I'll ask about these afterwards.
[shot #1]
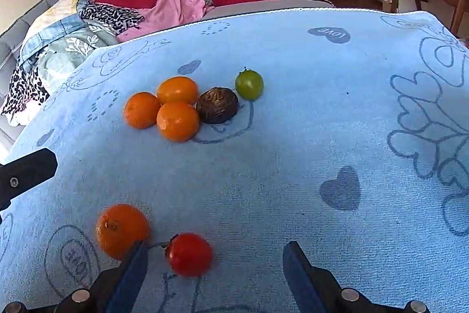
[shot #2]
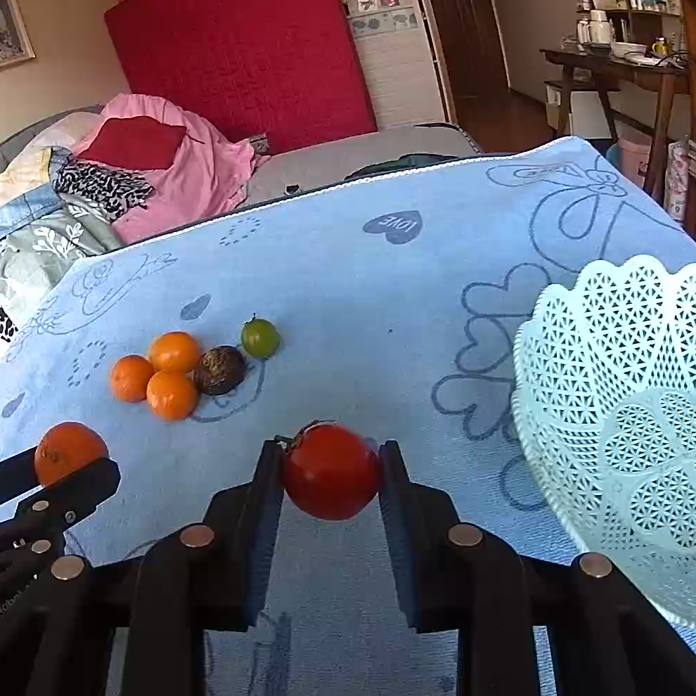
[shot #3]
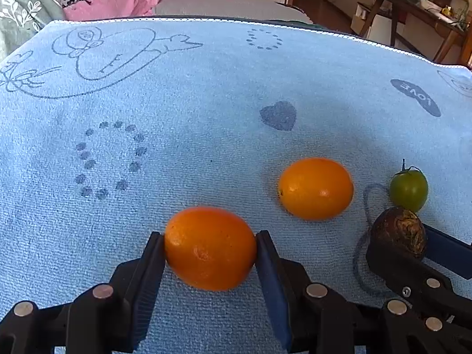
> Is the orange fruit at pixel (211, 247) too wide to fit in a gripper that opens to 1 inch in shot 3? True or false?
true
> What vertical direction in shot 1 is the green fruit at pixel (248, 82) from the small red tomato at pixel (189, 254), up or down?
up
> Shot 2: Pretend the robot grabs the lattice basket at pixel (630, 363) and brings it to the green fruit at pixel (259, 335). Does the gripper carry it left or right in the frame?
left
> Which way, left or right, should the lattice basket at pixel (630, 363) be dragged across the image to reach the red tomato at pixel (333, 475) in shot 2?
left
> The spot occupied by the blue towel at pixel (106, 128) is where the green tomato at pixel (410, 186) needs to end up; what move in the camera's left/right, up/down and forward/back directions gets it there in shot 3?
left: 8.1 inches, up: 1.6 inches and forward: 1.7 inches
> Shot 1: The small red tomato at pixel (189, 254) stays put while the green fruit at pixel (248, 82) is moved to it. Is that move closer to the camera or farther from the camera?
closer
